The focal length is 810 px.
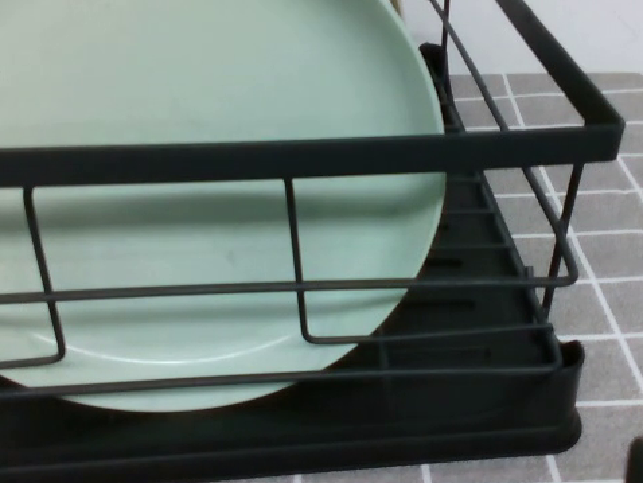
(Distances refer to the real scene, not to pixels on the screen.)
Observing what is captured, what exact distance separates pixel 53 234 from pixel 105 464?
0.281ft

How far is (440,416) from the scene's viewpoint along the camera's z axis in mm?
313

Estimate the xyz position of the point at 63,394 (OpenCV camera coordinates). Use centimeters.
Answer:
(-9.2, 5.5, 29.7)

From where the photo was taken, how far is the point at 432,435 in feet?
1.017

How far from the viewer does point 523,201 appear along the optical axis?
1.481 feet

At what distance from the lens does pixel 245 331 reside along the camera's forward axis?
1.048ft

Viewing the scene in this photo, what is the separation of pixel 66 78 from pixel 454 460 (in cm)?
19.8

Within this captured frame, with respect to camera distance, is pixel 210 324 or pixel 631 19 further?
pixel 631 19

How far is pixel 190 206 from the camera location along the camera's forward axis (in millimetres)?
303

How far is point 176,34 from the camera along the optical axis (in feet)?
0.918

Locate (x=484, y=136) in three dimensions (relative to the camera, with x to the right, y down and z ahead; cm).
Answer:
(5.0, -3.2, 24.9)

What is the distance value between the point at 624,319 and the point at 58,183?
264 millimetres

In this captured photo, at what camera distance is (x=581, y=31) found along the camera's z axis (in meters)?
0.564

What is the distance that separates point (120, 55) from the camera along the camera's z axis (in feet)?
0.923

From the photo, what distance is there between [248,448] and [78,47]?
0.153 metres

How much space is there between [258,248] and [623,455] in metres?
0.165

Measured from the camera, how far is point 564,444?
12.56 inches

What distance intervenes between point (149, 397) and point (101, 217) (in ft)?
0.225

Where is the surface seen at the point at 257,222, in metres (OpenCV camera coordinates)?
(-0.024, -0.007, 0.307)

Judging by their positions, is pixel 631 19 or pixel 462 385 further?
pixel 631 19
